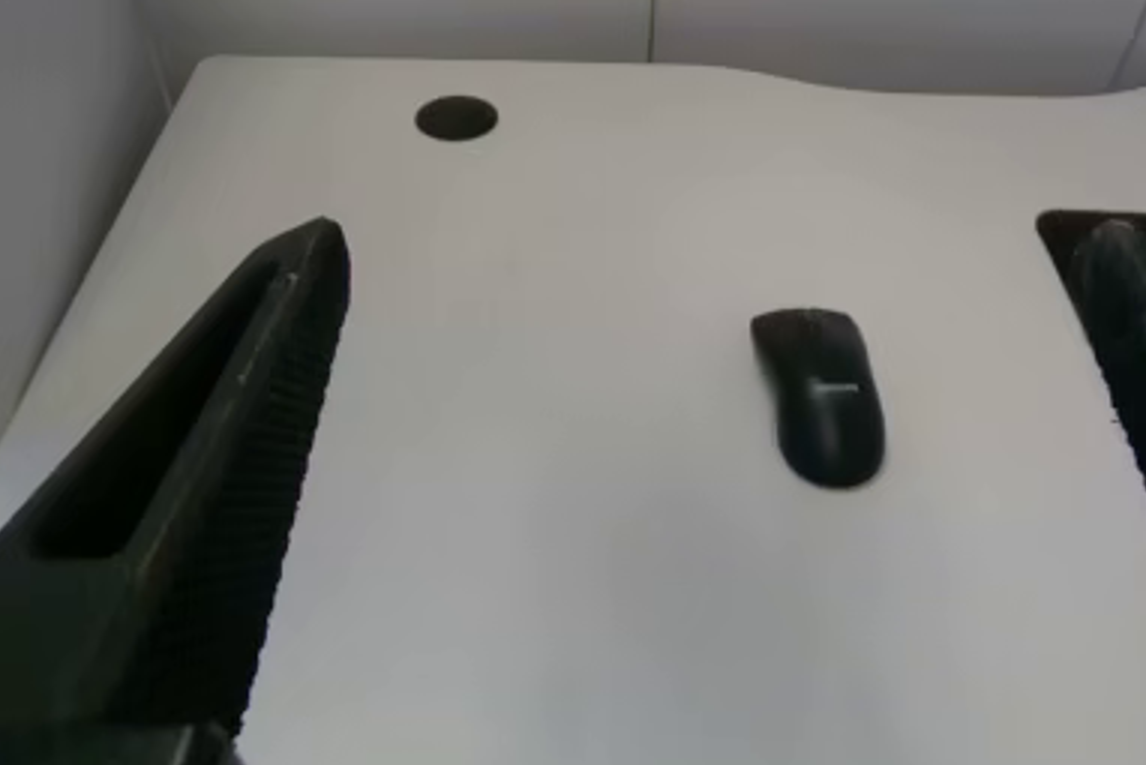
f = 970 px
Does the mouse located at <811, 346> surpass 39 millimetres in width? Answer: Yes
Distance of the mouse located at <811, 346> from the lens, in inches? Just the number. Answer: 20.0
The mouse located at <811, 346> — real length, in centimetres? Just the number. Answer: 10.0
